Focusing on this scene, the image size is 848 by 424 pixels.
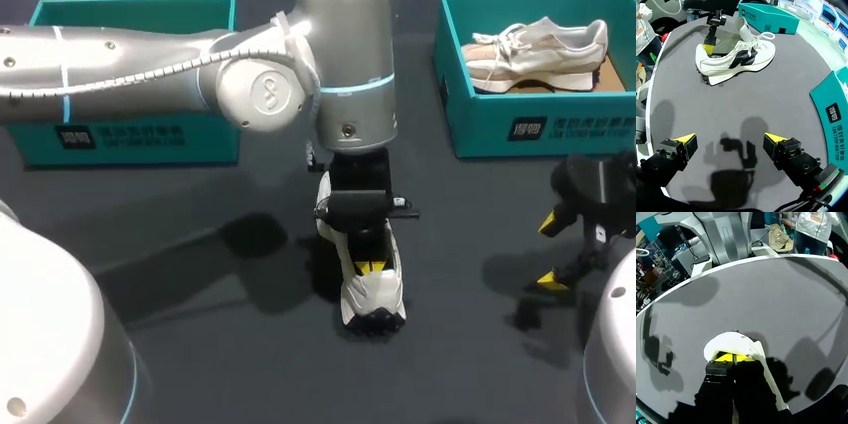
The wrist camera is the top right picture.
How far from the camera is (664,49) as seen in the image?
379mm

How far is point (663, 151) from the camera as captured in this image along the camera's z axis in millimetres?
53

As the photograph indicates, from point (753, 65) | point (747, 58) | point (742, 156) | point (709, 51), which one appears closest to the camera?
point (709, 51)

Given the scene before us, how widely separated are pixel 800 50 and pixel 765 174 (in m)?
0.571

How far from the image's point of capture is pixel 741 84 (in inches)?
11.11

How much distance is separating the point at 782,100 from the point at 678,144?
0.277 meters

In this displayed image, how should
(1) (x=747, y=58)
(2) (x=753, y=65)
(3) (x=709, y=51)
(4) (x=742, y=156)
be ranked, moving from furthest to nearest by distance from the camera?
(2) (x=753, y=65)
(1) (x=747, y=58)
(4) (x=742, y=156)
(3) (x=709, y=51)

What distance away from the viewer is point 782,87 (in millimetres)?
284

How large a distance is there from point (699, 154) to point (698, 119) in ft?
0.329

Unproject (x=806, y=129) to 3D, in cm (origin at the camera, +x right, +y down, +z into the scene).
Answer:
(20.8, 7.6, 23.9)

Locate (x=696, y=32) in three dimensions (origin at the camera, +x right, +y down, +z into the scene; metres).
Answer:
(-0.288, -0.496, 0.422)

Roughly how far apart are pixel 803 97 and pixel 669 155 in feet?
1.184

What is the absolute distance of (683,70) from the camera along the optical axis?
0.993 ft

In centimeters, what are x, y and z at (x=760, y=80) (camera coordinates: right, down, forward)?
(6.2, -8.2, 29.0)

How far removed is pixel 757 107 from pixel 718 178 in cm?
22.6

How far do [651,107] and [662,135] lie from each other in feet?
0.460

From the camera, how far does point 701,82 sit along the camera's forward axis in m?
0.283

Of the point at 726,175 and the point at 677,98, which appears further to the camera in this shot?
the point at 677,98

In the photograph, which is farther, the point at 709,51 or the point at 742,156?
the point at 742,156

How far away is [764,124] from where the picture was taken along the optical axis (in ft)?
0.800

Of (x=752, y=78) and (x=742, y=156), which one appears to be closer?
(x=742, y=156)

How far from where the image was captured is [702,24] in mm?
471

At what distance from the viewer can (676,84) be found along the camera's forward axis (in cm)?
28.0
